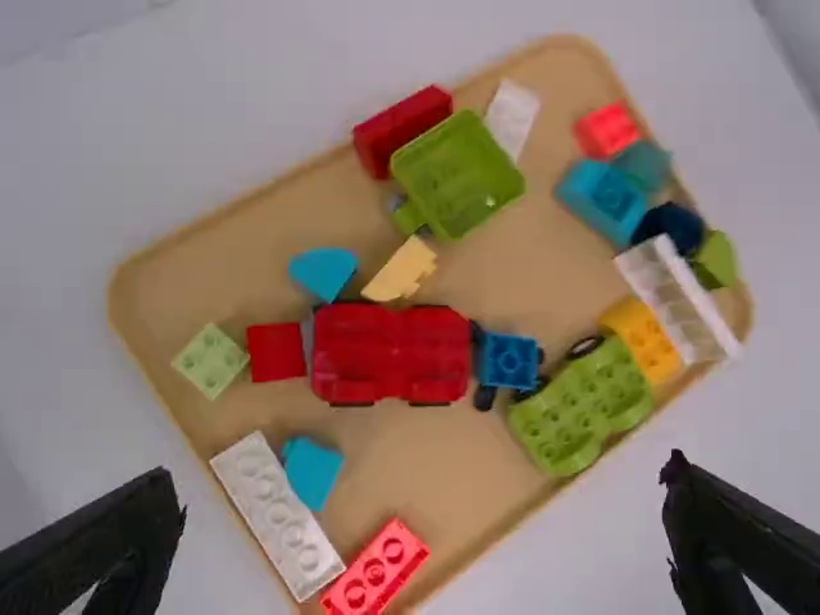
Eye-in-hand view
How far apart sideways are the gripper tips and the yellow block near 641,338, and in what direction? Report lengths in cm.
Close to 15.0 cm to the right.
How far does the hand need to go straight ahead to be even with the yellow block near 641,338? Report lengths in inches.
Approximately 9.0 in.
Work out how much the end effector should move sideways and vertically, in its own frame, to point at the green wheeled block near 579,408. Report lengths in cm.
Go 10.1 cm to the right and 12.3 cm down.
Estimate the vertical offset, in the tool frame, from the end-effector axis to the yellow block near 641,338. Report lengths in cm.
The up/down move of the end effector in its own frame that lines it up with the yellow block near 641,338 is 9.4 cm down.
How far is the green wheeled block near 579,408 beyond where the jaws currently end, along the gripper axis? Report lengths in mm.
The green wheeled block near 579,408 is 190 mm ahead.
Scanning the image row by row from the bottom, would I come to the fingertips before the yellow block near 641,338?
Yes.
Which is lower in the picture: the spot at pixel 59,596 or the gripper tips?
In the picture, the spot at pixel 59,596 appears lower than the gripper tips.
